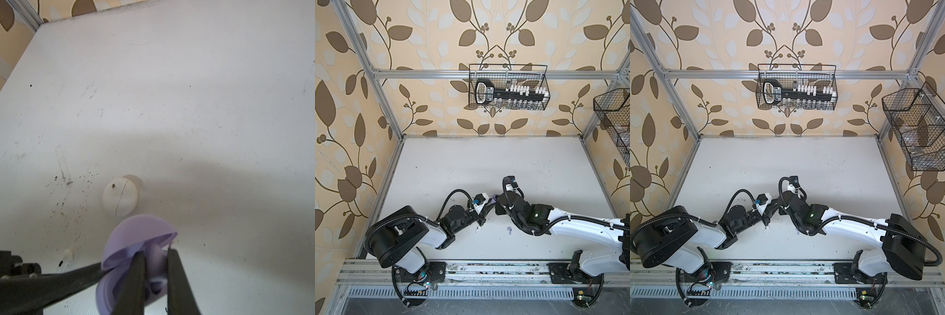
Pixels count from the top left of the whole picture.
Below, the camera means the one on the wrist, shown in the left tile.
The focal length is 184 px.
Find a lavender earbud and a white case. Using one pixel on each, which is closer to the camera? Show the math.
Lavender earbud: at (156, 283), depth ~ 9.7 cm
White case: at (119, 196), depth ~ 24.2 cm
Compare the depths: 9.7 < 24.2
Closer to the camera: lavender earbud
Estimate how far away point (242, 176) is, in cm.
22.6
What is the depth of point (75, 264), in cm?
24.7
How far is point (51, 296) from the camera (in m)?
0.094
